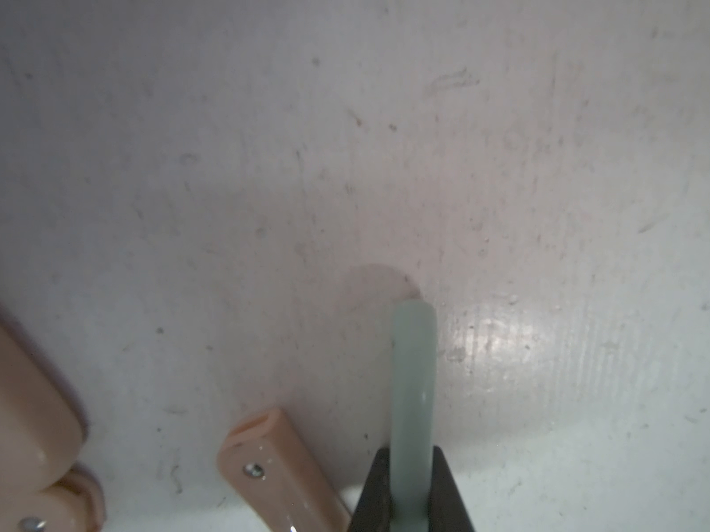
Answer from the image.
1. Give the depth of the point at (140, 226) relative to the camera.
2.9 inches.
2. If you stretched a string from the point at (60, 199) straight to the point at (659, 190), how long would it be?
5.6 inches.
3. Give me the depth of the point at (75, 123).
2.8 inches.
